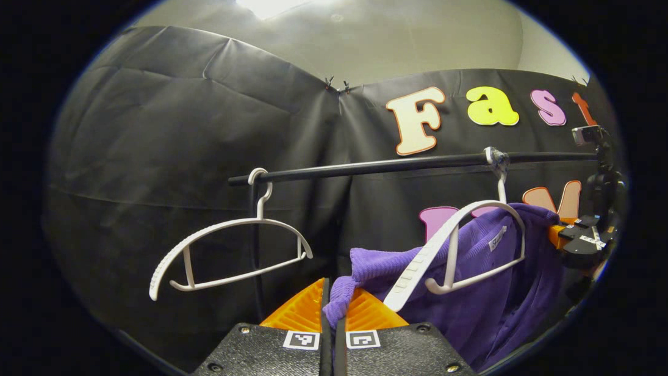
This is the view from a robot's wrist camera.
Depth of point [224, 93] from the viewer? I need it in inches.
17.4in.
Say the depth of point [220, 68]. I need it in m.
0.427m.
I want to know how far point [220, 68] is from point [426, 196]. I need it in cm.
86.6cm.
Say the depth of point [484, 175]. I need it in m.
0.541m.
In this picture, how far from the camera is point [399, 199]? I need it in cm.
69.5cm.
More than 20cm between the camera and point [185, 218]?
Yes.
